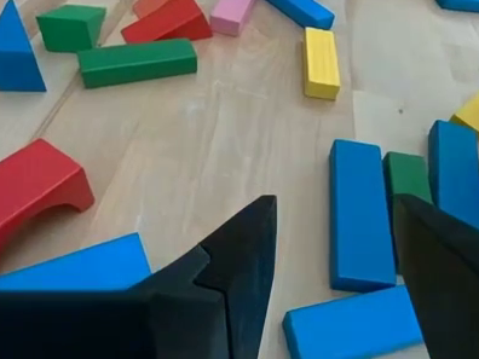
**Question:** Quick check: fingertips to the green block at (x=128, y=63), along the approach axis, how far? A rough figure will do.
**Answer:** 16 centimeters

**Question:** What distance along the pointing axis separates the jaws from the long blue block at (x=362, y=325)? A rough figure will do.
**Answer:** 4 centimeters

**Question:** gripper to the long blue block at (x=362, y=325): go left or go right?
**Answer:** Right

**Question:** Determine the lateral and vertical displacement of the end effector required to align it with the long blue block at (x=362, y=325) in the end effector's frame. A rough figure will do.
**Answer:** 2 centimeters right, 8 centimeters down

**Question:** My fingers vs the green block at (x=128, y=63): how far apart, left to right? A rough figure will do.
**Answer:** 12 centimeters left

